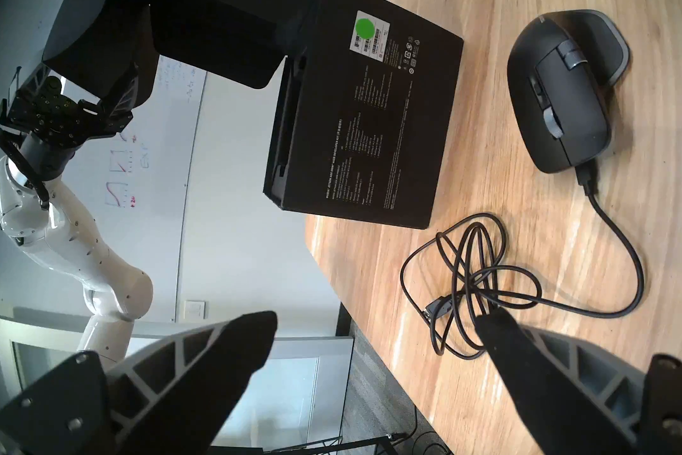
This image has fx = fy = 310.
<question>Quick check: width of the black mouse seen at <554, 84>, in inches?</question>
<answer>2.5</answer>
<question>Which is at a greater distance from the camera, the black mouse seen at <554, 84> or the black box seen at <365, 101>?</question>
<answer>black box</answer>
